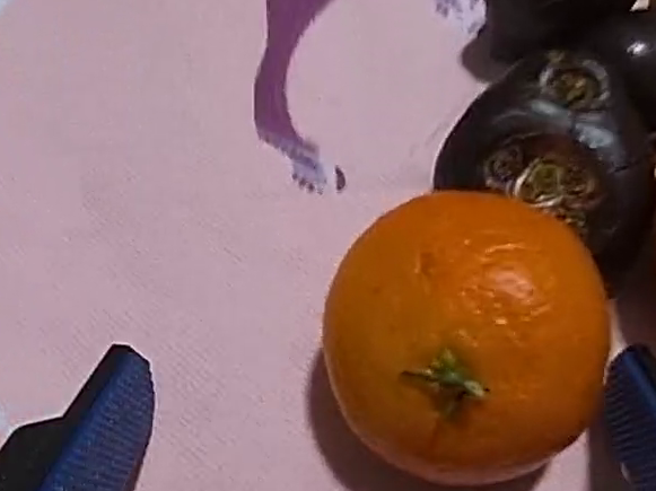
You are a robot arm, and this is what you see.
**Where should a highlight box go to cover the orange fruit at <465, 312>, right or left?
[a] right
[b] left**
a

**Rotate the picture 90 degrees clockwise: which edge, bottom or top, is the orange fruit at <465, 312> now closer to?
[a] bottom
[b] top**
a

